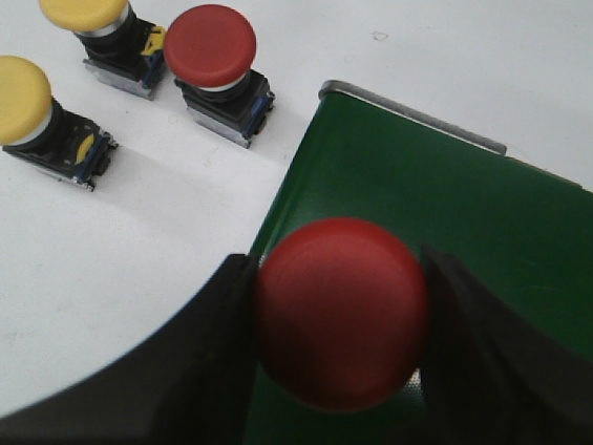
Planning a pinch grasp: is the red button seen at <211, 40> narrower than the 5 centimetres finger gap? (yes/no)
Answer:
Yes
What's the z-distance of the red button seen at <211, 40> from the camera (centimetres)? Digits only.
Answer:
21.5
